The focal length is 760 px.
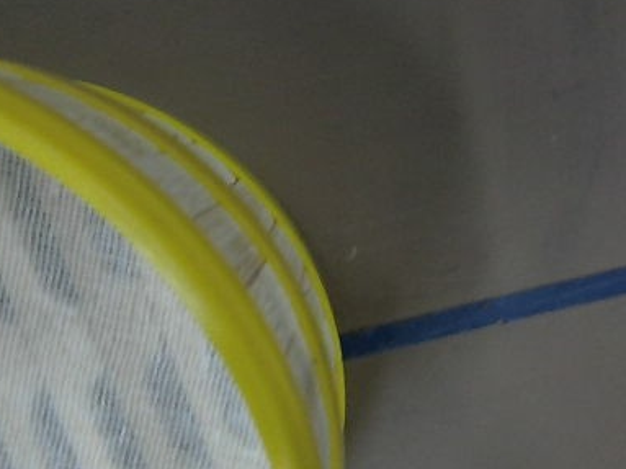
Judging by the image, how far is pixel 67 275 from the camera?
17.1cm

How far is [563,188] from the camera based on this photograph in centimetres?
25.6

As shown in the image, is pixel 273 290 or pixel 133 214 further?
pixel 273 290

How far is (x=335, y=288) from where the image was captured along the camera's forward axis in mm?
268

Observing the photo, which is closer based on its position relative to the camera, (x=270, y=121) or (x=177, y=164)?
(x=177, y=164)

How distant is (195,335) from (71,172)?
0.169 ft

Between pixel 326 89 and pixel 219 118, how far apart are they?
0.037 m

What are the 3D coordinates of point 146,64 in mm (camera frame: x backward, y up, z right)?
(-256, 56, -55)

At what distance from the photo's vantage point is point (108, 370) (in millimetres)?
176

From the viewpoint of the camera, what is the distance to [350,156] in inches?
10.17

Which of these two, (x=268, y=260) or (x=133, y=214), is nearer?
(x=133, y=214)

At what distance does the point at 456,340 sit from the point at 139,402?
131 millimetres

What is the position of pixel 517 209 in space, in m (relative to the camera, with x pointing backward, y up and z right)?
(-0.259, 0.009, 0.071)

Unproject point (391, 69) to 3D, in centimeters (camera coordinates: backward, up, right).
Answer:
(-25.2, 5.5, 2.6)

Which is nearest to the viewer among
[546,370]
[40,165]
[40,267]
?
[40,165]

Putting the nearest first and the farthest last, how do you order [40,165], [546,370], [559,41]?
[40,165], [559,41], [546,370]

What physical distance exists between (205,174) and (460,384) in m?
0.136

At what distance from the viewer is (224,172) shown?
0.770ft

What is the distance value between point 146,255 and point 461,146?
150mm

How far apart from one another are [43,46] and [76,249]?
116 millimetres

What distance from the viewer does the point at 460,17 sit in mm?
248

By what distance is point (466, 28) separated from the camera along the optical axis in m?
0.248

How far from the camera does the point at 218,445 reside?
0.570 feet
